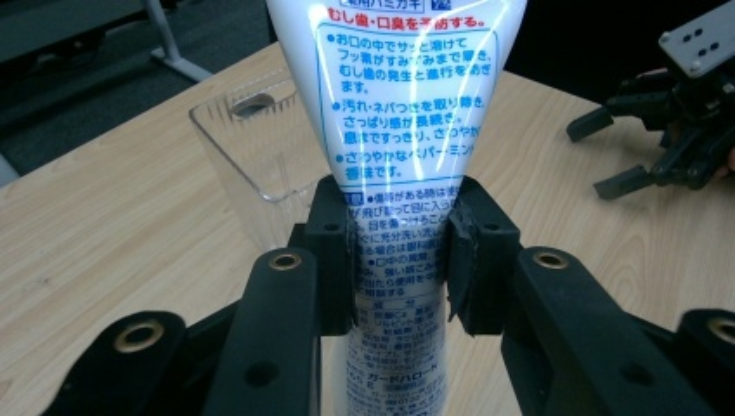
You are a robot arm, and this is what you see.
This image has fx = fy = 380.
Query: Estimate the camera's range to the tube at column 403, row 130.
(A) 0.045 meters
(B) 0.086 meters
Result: (B) 0.086 meters
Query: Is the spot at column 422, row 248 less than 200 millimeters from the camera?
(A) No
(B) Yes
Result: (B) Yes
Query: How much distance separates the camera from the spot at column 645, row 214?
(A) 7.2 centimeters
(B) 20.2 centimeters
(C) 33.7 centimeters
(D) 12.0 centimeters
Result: (C) 33.7 centimeters
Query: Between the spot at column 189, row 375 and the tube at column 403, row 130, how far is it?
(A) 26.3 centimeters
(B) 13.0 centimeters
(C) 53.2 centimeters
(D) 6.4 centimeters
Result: (D) 6.4 centimeters
